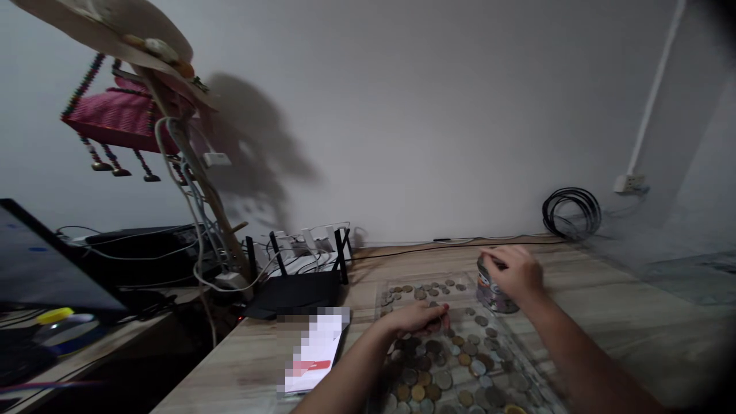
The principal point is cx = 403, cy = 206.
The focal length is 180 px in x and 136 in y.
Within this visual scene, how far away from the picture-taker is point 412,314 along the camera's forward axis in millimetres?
301

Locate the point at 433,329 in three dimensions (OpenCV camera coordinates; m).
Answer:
(0.055, 0.296, 0.329)

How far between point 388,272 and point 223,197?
2.393 feet

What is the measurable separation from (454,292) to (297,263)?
1.670ft

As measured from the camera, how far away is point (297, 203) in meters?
0.71

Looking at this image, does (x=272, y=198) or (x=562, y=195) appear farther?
(x=562, y=195)

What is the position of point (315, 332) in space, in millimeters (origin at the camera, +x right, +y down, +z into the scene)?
(-202, 387, 418)

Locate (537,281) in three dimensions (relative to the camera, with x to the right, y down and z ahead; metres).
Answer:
(0.203, 0.151, 0.275)

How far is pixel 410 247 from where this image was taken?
0.75 metres

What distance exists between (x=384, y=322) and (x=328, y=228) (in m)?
0.43

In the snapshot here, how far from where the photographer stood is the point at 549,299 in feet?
0.87

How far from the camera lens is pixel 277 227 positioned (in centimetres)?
72.6

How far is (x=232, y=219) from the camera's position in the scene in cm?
74.6

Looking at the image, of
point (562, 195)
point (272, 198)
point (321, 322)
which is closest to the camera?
point (321, 322)

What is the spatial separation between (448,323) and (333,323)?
0.28m

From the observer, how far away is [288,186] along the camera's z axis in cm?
67.4

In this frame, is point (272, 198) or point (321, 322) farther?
point (272, 198)

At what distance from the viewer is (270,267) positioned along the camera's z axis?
0.59 m

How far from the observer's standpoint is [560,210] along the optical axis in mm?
800

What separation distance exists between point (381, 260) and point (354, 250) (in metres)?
0.16

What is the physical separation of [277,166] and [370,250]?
53.6cm

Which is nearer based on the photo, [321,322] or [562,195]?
[321,322]

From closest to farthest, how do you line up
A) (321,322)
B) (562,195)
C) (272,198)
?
(321,322), (272,198), (562,195)
